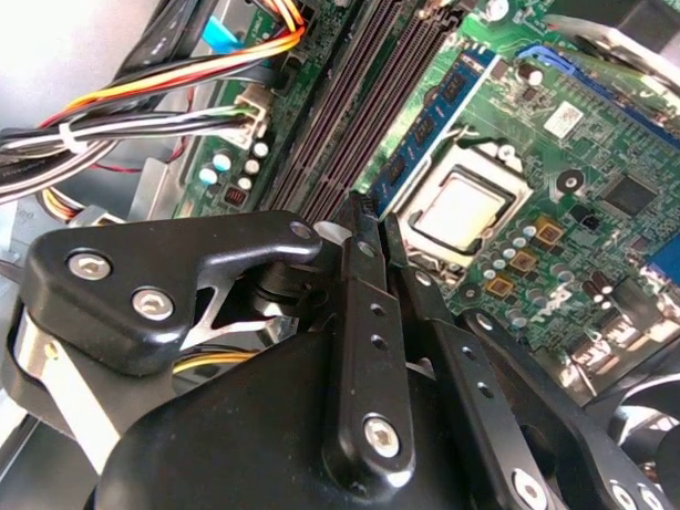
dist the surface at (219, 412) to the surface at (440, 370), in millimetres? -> 46 millimetres
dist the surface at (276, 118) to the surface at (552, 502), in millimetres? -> 158 millimetres
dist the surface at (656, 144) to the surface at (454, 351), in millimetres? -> 170 millimetres
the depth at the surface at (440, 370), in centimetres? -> 9.0 centimetres
